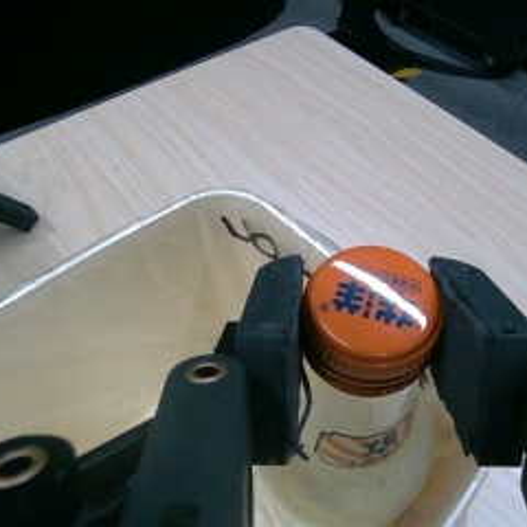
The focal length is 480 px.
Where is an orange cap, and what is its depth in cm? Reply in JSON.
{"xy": [372, 332], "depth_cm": 8.6}
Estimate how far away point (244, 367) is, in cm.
7.4
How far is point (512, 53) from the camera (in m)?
1.535
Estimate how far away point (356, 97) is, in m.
0.491
